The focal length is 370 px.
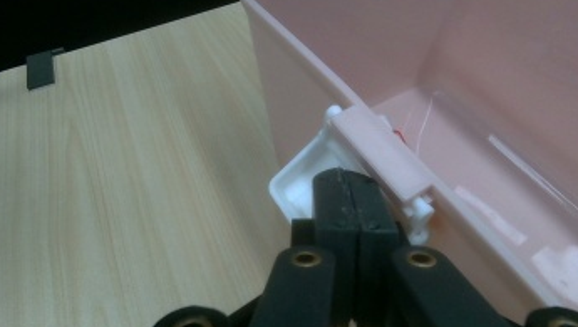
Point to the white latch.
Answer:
(297, 183)

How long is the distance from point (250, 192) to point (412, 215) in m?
0.16

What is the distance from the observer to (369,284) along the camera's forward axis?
0.246 ft

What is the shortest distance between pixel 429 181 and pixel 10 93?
342mm

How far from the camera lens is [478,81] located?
25.2cm

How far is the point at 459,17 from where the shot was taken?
245 mm

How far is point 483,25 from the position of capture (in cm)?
23.8

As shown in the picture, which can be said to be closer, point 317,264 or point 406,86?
point 317,264

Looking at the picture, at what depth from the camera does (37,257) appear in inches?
8.71

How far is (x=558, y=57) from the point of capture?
20.6 cm

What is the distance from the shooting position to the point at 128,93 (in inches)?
11.64

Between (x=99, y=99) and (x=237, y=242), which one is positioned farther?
(x=99, y=99)

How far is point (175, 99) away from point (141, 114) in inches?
1.07

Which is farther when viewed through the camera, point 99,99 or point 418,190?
point 99,99

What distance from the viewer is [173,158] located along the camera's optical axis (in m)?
0.26

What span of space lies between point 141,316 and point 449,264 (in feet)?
0.59

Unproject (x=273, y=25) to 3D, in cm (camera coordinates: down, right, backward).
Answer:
(-5.1, -0.5, -13.7)

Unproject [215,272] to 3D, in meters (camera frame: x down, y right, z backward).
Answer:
(0.062, -0.042, -0.208)
